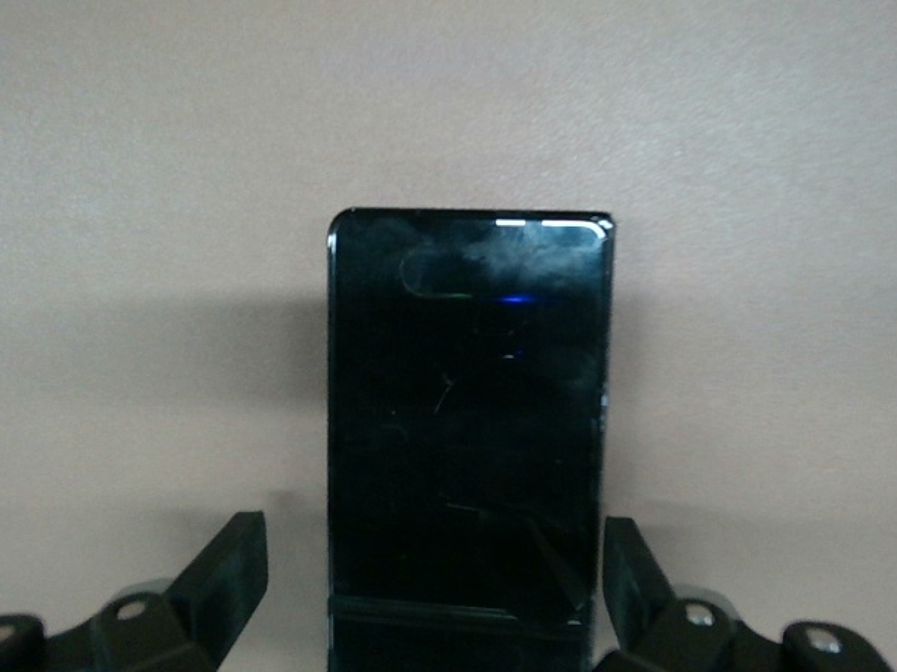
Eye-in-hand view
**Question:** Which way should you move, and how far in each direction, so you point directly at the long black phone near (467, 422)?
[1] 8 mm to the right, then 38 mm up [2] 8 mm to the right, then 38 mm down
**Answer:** [1] 8 mm to the right, then 38 mm up

